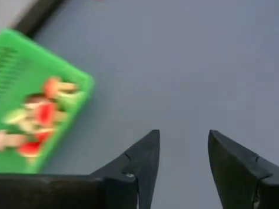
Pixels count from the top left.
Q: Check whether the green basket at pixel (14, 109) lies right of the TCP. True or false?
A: False.
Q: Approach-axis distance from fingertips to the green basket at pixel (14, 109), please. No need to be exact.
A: 0.13 m more.
